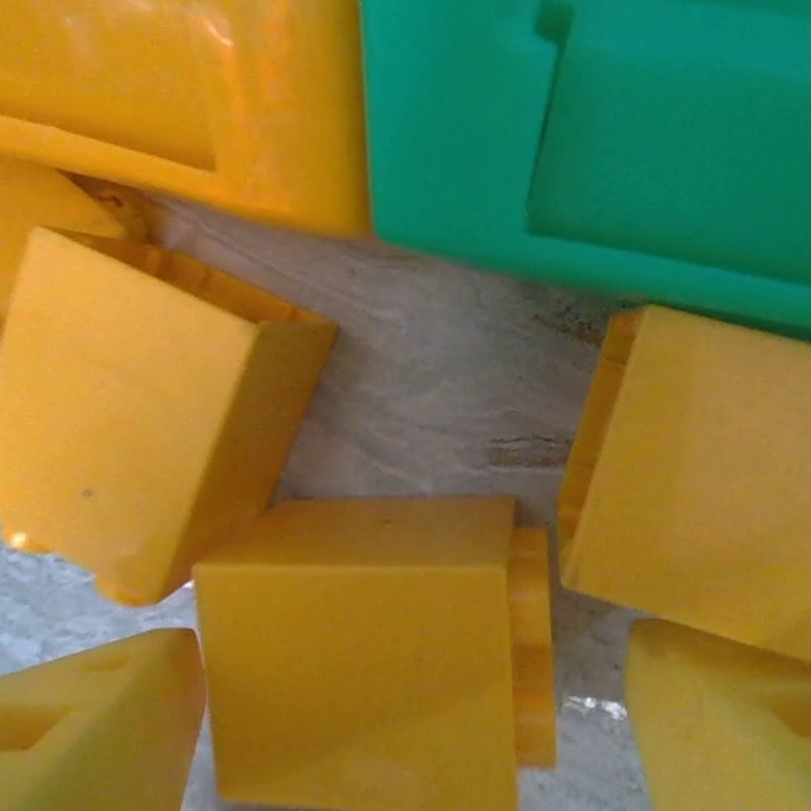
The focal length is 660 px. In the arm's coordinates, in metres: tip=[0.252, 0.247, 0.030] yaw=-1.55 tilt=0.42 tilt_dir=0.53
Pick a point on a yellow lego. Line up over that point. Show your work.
Yellow lego: pixel (370, 651)
Spot straight below the gripper: (413, 656)
Error right in the picture ≈ -0.002 m
Error up in the picture ≈ 0.009 m
Picture right, in the arm's axes = (cos(yaw), sin(yaw)) = (cos(-1.55), sin(-1.55)) = (0.021, -1.000)
Picture up, in the arm's axes = (-sin(yaw), cos(yaw)) = (1.000, 0.021)
Move = error right · picture right + error up · picture up = -0.002 · (0.021, -1.000) + 0.009 · (1.000, 0.021) = (0.009, 0.002) m
Goal = tip + move = (0.252, 0.247) + (0.009, 0.002) = (0.261, 0.249) m
Distance to move = √(0.009² + 0.002²) = 0.009 m
Lined up before the move (within 0.02 m)? 0.009 < 0.02, so yes
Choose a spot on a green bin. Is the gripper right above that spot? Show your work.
Green bin: pixel (674, 152)
Spot straight below the gripper: (413, 656)
Error right in the picture ≈ 0.029 m
Error up in the picture ≈ 0.059 m
Picture right, in the arm's axes = (cos(yaw), sin(yaw)) = (cos(-1.55), sin(-1.55)) = (0.021, -1.000)
Picture up, in the arm's axes = (-sin(yaw), cos(yaw)) = (1.000, 0.021)
Move = error right · picture right + error up · picture up = 0.029 · (0.021, -1.000) + 0.059 · (1.000, 0.021) = (0.060, -0.028) m
Goal = tip + move = (0.252, 0.247) + (0.060, -0.028) = (0.312, 0.219) m
Distance to move = √(0.060² + (-0.028)²) = 0.066 m
Lined up (within 0.02 m)? 0.066 ≥ 0.02, so no
